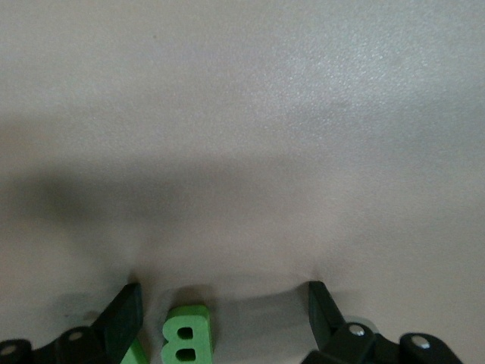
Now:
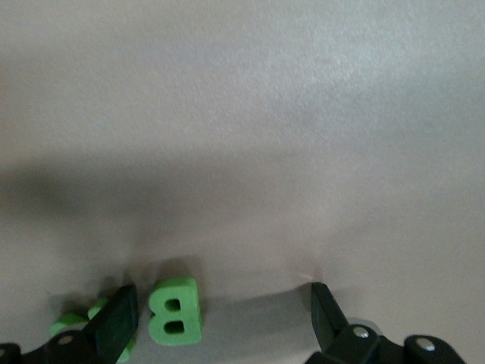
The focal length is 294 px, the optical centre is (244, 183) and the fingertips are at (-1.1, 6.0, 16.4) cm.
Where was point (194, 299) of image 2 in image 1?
[206, 327]
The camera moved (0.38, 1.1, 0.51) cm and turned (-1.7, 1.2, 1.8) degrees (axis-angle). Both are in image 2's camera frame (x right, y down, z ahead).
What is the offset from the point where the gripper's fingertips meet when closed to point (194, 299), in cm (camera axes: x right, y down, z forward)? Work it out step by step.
Match in image 1: (206, 327)
Lens distortion: small
Without the rotation = (206, 327) rotated by (1.7, -1.2, -1.8) degrees = (205, 318)
Parallax in y = 318 - 299 = 19 px
Pixels from centre = 318 - 183 = 135 px
Depth = (focal length * move down - pixels from centre * move ahead) / parallax = (294 * 1.1 - 135 * 0.51) / 19 = (323.4 - 68.85) / 19 = 254.55 / 19 = 13.4 cm
Right of the camera = (x - centre x) * depth / focal length = (194 - 244) * 13.4 / 294 = -2.3 cm
Down from the camera = (y - centre y) * depth / focal length = (299 - 183) * 13.4 / 294 = 5.3 cm
Offset = (right, down, depth) - fingertips = (-2.3, 5.3, 13.4) - (-1.1, 6.0, 16.4) = (-1.2, -0.7, -3.0) cm
Would the fingertips close on that exact spot? maybe
